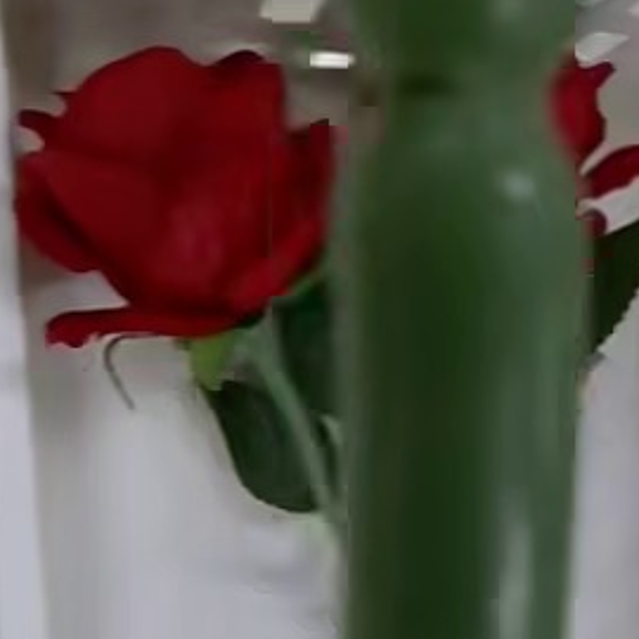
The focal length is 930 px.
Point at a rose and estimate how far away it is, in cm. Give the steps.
Location: (190, 197)
Opposite edges: (166, 47), (184, 338)
Apparent size = √((184 - 166)² + (338 - 47)²) = 292 px
True size ≈ 6.6 cm
Depth = focal length · true size / apparent size = 930 · 6.6 / 292 = 21.0 cm
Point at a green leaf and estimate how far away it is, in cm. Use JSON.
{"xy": [621, 266], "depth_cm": 27.3}
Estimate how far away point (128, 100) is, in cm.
20.7
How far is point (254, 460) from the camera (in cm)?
27.7
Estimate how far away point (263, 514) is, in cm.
29.6
